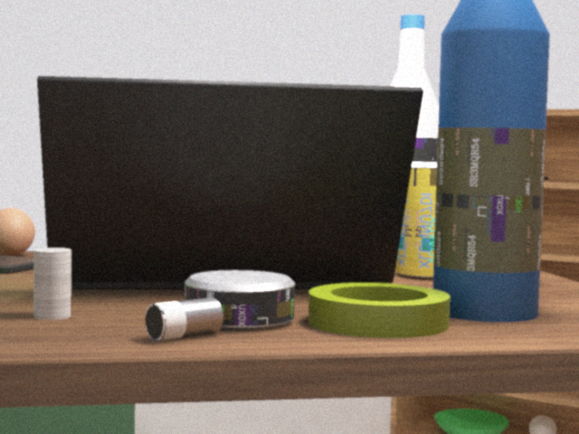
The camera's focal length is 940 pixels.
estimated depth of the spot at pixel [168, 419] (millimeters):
2540
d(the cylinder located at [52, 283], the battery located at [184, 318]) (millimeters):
130
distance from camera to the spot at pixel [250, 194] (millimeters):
844
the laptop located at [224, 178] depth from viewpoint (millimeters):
832
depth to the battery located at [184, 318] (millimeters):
656
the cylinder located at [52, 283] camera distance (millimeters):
724
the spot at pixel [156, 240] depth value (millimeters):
857
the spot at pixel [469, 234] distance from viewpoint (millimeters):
753
